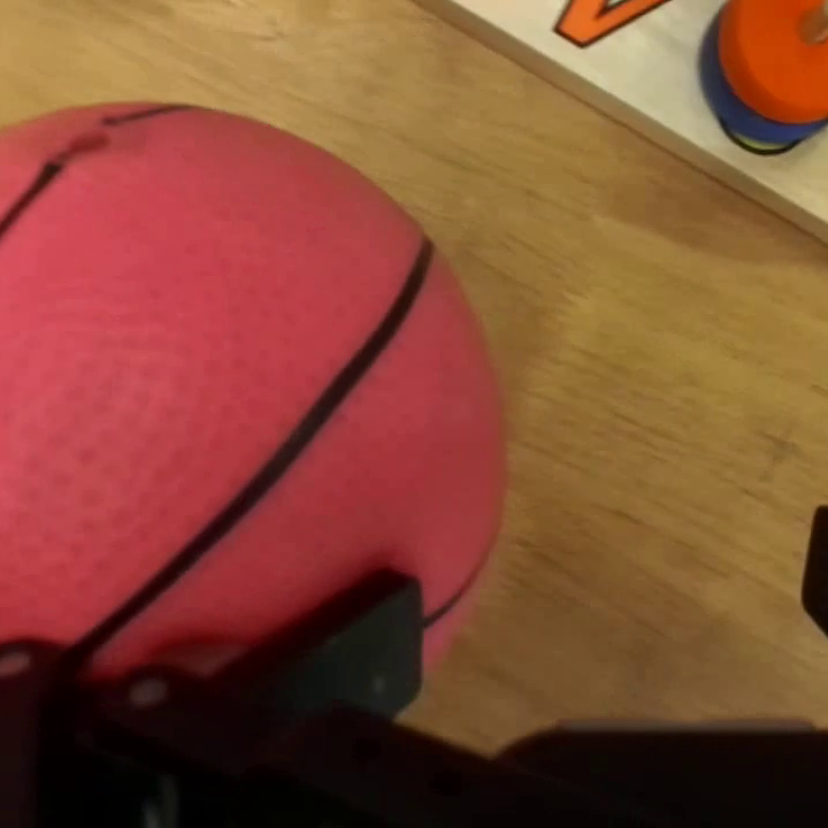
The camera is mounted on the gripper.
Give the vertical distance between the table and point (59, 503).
about 10.9 centimeters

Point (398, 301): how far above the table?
about 9.0 centimeters

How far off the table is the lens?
about 21.6 centimeters

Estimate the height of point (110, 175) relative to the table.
about 9.8 centimeters

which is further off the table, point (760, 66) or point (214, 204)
point (214, 204)

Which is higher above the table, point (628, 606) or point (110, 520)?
point (110, 520)

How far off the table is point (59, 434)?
about 10.9 centimeters

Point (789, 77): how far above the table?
about 3.3 centimeters

